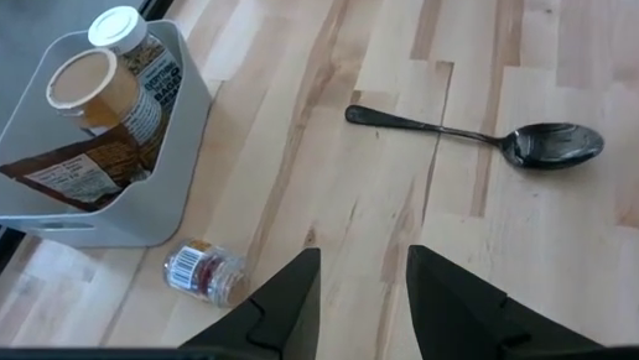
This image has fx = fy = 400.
Operator: How far away from the viewer does point x=447, y=344 sit?
Robot: I'd say 7.7 cm.
Operator: Please report the distance between the lens and point x=311, y=111.
Robot: Roughly 38.5 cm from the viewpoint.
Operator: How far is point x=619, y=292 from me, looking through this camera?
Robot: Estimated at 25.3 cm.
